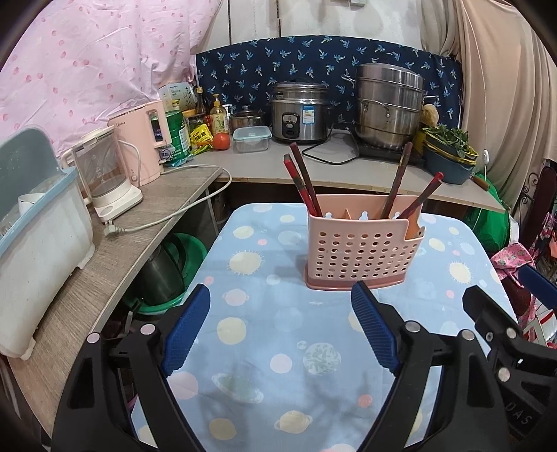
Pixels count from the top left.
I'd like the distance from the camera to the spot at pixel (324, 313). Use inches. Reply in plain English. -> The spot at pixel (324, 313) lies at roughly 12.1 inches from the camera.
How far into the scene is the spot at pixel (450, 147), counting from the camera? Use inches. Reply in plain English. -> The range from the camera to the spot at pixel (450, 147) is 19.8 inches.
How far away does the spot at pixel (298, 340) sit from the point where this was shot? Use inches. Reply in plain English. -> The spot at pixel (298, 340) is at a depth of 10.8 inches.
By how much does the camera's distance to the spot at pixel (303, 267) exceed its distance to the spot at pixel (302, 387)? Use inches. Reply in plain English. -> From the camera, the spot at pixel (303, 267) is more distant than the spot at pixel (302, 387) by 6.7 inches.
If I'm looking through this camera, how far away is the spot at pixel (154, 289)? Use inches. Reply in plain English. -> The range from the camera to the spot at pixel (154, 289) is 20.5 inches.
